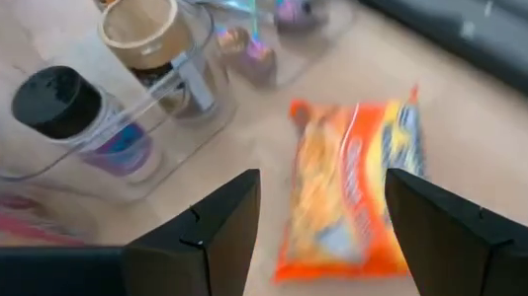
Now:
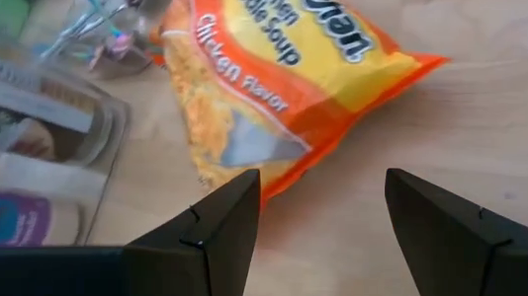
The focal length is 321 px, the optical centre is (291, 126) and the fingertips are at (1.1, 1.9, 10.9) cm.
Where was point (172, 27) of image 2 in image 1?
[331, 127]
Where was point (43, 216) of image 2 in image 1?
[147, 153]
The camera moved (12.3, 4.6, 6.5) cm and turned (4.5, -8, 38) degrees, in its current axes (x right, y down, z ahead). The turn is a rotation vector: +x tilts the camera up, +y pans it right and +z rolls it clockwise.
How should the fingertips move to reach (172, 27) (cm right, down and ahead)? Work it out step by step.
Match in image 1: (331, 127)
Lens distortion: small
With the camera's turn undone = (331, 127) rotated by (-4.5, 8, -38) degrees = (374, 111)
Shift in x = 374 - 172 = 202 px
Pixels from centre = 374 - 291 = 83 px
Depth = (focal length × move right - pixels from centre × move ahead) / shift = (321 × 12.3 - 83 × 6.5) / 202 = (3948.3 - 539.5) / 202 = 3408.8 / 202 = 16.9 cm
Right of the camera = (x - centre x) × depth / focal length = (172 - 291) × 16.9 / 321 = -6.3 cm
Down from the camera = (y - centre y) × depth / focal length = (27 - 126) × 16.9 / 321 = -5.2 cm
From the fingertips = (right, down, depth) - fingertips = (-6.3, -5.2, 16.9) - (1.1, 1.9, 10.9) = (-7.4, -7.1, 6.0) cm
Between the fingers? no
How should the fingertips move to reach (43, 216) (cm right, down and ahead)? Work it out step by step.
Match in image 1: (147, 153)
Lens distortion: small
With the camera's turn undone = (147, 153) rotated by (-4.5, 8, -38) degrees = (246, 242)
Shift in x = 246 - 43 = 203 px
Pixels from centre = 246 - 291 = -45 px
Depth = (focal length × move right - pixels from centre × move ahead) / shift = (321 × 12.3 - (-45) × 6.5) / 203 = (3948.3 - (-292.5)) / 203 = 4240.8 / 203 = 20.9 cm
Right of the camera ≈ -16.4 cm
Down from the camera ≈ 6.0 cm
From the fingertips = (right, down, depth) - fingertips = (-16.4, 6.0, 20.9) - (1.1, 1.9, 10.9) = (-17.5, 4.1, 10.0) cm
Between the fingers? no
